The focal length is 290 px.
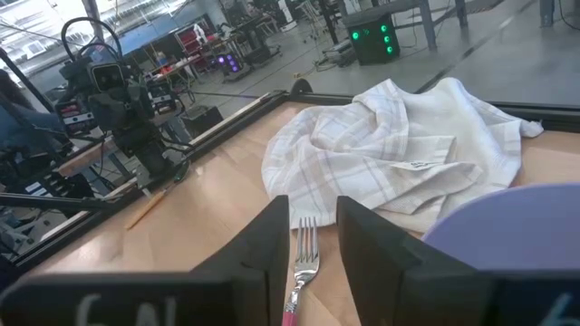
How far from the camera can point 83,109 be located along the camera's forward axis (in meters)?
0.486

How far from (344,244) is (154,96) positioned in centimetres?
54.9

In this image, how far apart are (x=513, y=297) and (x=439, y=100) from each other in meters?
0.422

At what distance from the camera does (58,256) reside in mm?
612

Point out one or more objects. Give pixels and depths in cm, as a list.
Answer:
- fork (304, 263): 30.3 cm

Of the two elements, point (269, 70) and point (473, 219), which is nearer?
point (473, 219)

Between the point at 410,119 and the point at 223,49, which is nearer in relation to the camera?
the point at 410,119

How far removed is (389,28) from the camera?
10.529ft

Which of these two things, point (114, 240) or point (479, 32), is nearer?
point (114, 240)

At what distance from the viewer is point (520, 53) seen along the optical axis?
2.187 metres

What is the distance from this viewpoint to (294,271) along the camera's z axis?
300 millimetres

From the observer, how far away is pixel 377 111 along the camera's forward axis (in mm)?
418

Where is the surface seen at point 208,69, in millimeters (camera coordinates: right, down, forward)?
(-1353, -1584, 4978)

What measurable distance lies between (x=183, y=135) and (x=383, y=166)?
2508 millimetres

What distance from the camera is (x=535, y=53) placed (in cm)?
208.2

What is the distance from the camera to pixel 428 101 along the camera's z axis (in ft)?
1.382

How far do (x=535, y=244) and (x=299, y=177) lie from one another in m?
0.236

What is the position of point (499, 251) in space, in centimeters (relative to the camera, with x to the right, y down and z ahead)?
(13.3, 5.6, 18.4)
